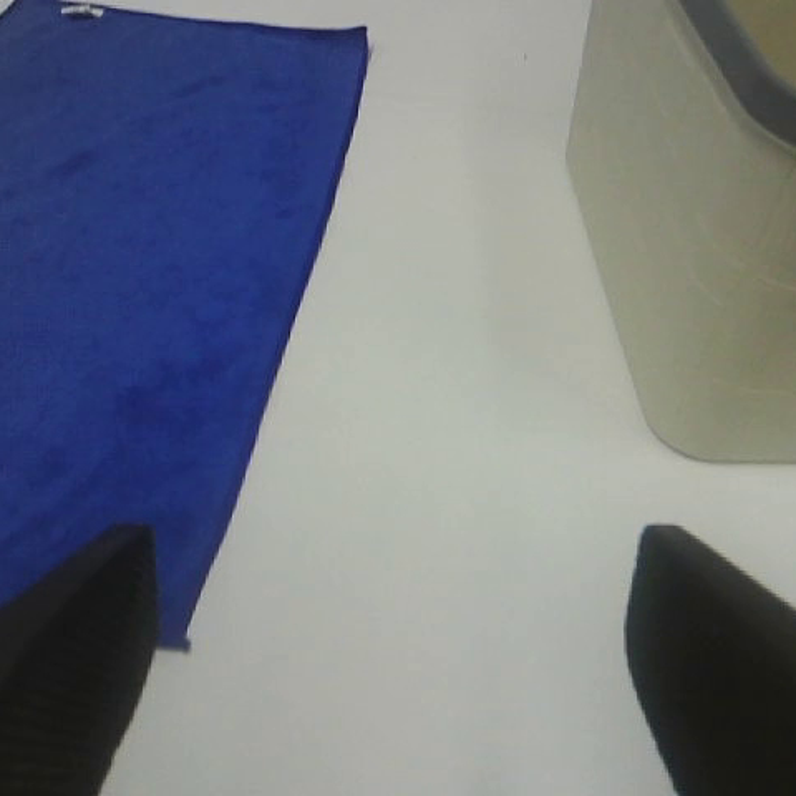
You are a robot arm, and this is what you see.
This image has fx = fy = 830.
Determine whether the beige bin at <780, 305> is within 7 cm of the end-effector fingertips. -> No.
